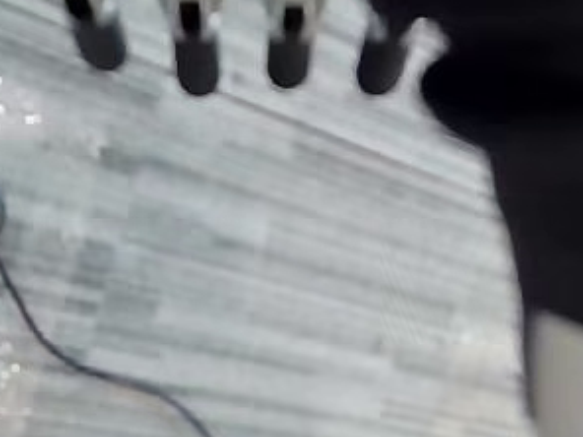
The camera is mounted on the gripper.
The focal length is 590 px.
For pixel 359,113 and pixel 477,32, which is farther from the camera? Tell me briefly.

Checking pixel 359,113 against pixel 477,32, the farther from the camera turns out to be pixel 359,113.

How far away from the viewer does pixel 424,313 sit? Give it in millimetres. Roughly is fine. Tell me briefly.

The camera is separated from pixel 424,313 by 757 mm.

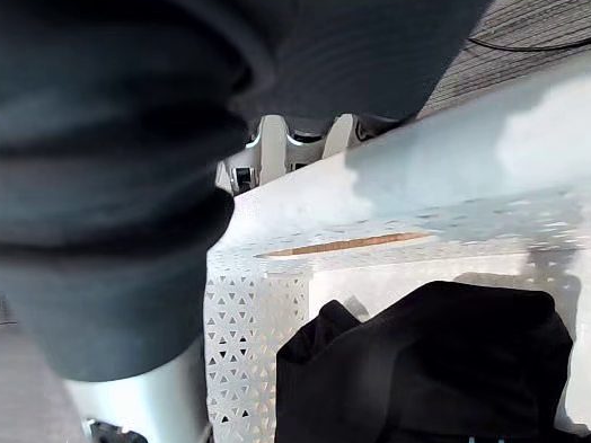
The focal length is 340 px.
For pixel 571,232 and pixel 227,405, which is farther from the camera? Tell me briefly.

Checking pixel 571,232 against pixel 227,405, the farther from the camera turns out to be pixel 227,405.

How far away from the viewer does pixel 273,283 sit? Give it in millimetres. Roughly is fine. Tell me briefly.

The camera is separated from pixel 273,283 by 292 mm.

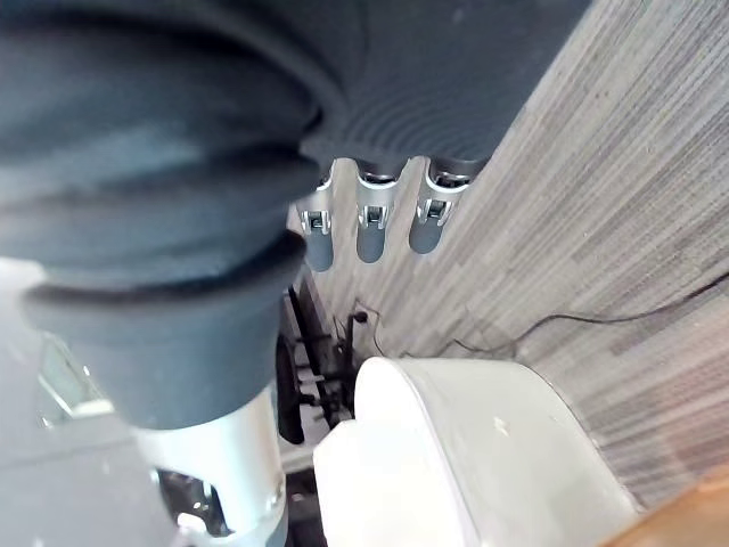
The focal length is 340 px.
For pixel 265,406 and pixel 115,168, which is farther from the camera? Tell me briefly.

Checking pixel 265,406 against pixel 115,168, the farther from the camera turns out to be pixel 265,406.

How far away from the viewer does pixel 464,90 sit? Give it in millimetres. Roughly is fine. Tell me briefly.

The camera is separated from pixel 464,90 by 55 mm.

